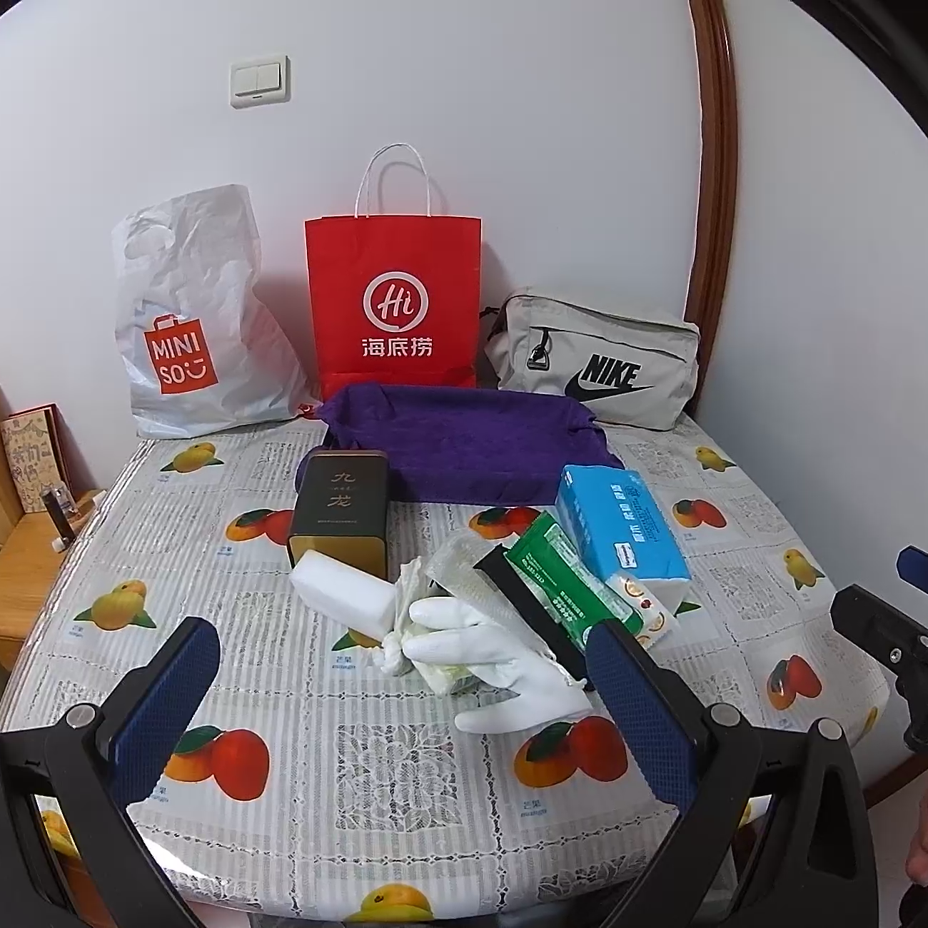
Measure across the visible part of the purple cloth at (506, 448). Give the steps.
True span ≈ 34.8 cm
Edges: (325, 437), (614, 455)
Span in pixels = √((614 - 325)² + (455 - 437)²) = 290 px
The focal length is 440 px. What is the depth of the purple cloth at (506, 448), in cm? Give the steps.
Distance = focal length × true span / span in pixels = 440 × 34.8 / 290 = 52.8 cm
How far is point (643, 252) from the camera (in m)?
0.628
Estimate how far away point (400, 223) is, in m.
0.475
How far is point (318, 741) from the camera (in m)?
0.259
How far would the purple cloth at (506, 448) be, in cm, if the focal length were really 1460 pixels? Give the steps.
Distance = focal length × true span / span in pixels = 1460 × 34.8 / 290 = 175.2 cm
